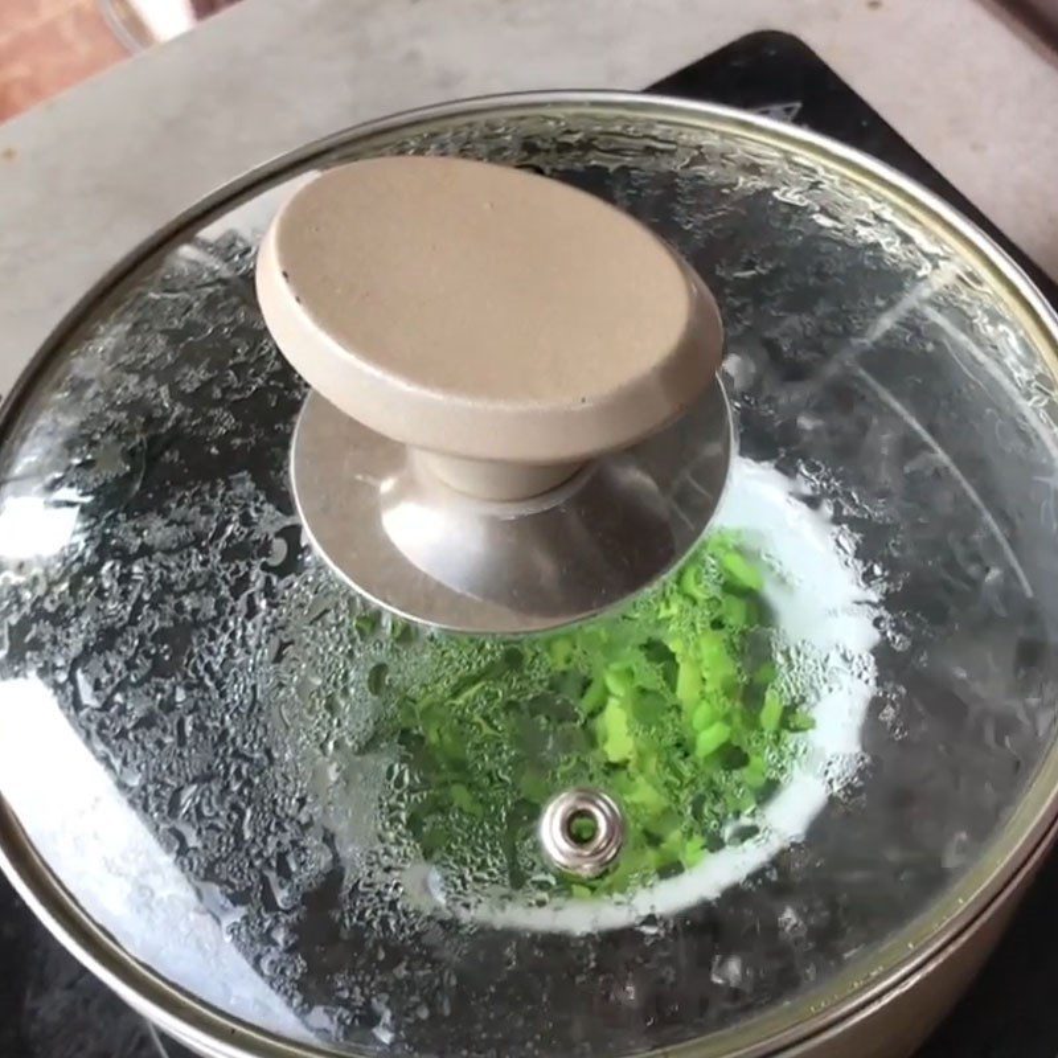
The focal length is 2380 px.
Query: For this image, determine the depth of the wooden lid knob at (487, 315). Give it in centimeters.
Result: 33.6 cm
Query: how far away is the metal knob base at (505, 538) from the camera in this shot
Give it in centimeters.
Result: 37.8 cm
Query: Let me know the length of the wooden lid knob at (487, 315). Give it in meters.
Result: 0.066 m
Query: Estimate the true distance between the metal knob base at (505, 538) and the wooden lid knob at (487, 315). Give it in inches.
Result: 2.1 in
